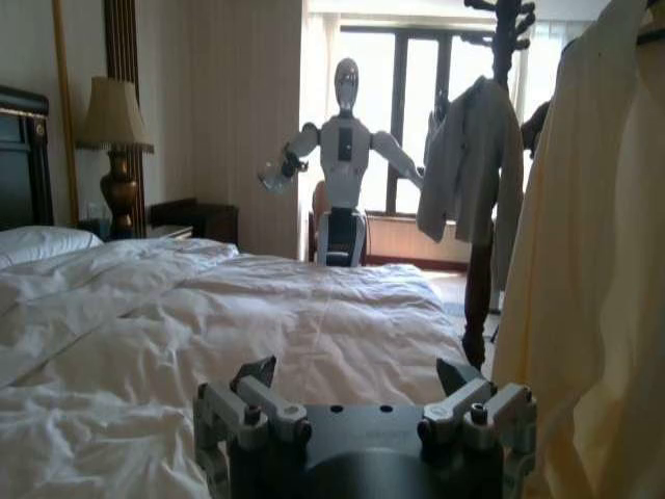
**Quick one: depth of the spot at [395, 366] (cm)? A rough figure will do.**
about 85 centimetres

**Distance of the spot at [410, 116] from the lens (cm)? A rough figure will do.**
about 449 centimetres

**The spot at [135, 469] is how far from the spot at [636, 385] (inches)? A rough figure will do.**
about 29 inches

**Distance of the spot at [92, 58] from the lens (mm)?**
about 2224 millimetres

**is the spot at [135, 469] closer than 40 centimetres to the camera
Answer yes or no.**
no

